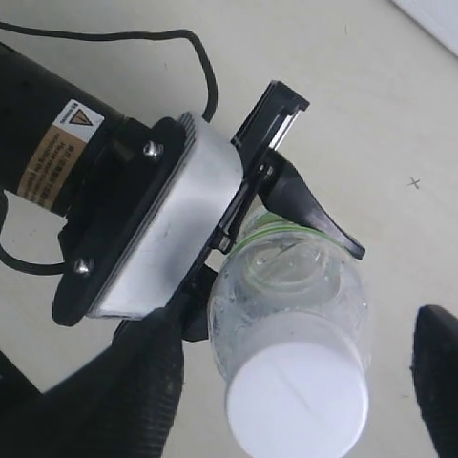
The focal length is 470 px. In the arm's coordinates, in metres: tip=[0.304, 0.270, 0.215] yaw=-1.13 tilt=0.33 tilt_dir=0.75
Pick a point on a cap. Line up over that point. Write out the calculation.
Cap: at (296, 395)
Where the gripper would land: (303, 325)
Error right in the picture ≈ -0.002 m
Error up in the picture ≈ -0.018 m
Picture right, in the arm's axes = (cos(yaw), sin(yaw)) = (cos(-1.13), sin(-1.13)) = (0.427, -0.904)
Picture up, in the arm's axes = (-sin(yaw), cos(yaw)) = (0.904, 0.427)
Move = error right * picture right + error up * picture up = -0.002 * (0.427, -0.904) + (-0.018) * (0.904, 0.427) = (-0.017, -0.006) m
Target = tip + move = (0.304, 0.270) + (-0.017, -0.006) = (0.287, 0.264) m
Length of the move = sqrt((-0.017)^2 + (-0.006)^2) = 0.018 m
Lined up before moving (within 0.02 m)? 0.018 < 0.02, so yes
